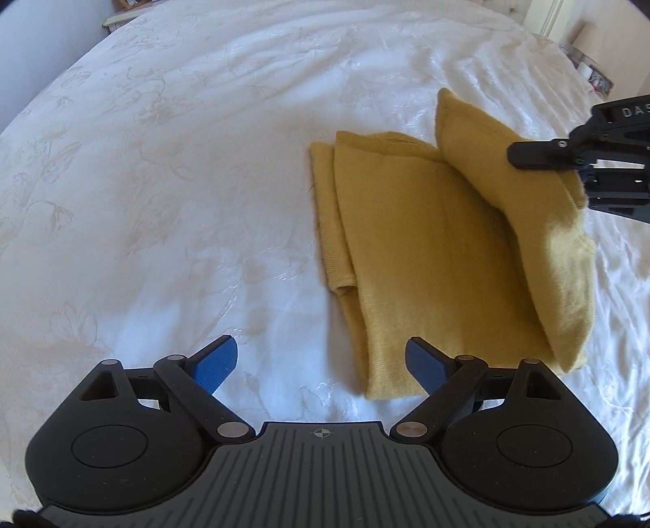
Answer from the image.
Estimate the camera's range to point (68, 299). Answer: 190 mm
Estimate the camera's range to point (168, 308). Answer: 205 mm
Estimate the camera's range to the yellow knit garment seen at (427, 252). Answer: 253 mm
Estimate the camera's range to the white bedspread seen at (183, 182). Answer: 252 mm
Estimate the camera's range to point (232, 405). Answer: 186 mm
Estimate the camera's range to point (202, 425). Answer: 61 mm
